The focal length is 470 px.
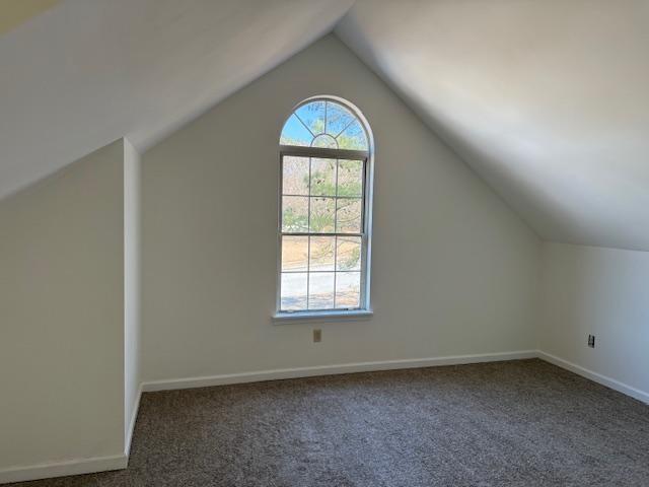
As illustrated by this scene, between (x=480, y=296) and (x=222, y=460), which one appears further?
(x=480, y=296)

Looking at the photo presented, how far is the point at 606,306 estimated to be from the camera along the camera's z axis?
3.75m

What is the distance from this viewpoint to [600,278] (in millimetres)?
3809

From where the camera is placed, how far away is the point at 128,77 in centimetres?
138

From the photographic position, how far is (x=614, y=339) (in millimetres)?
3684

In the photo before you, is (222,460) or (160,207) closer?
(222,460)

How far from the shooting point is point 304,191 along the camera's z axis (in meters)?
3.76

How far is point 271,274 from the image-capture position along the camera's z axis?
3.62m

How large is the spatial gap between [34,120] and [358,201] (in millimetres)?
2908

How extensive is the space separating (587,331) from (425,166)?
1.93 m

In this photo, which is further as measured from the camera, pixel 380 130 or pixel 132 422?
pixel 380 130

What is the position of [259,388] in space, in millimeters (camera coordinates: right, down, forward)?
(-488, 1078, 3490)

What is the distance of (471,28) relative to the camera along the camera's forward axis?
2438mm

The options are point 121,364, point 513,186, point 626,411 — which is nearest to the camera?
point 121,364

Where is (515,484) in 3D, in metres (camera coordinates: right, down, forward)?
(0.96, 1.21, 2.34)

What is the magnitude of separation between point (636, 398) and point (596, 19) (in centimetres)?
282

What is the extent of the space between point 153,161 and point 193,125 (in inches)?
15.0

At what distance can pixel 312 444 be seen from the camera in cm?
269

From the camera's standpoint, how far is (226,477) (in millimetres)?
2350

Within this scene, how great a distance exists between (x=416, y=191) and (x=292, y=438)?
7.18 ft

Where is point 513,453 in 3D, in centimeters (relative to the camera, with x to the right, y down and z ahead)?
(107, 118, 265)

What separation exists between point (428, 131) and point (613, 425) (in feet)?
8.20

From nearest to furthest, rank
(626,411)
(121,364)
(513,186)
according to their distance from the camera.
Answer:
(121,364) < (626,411) < (513,186)
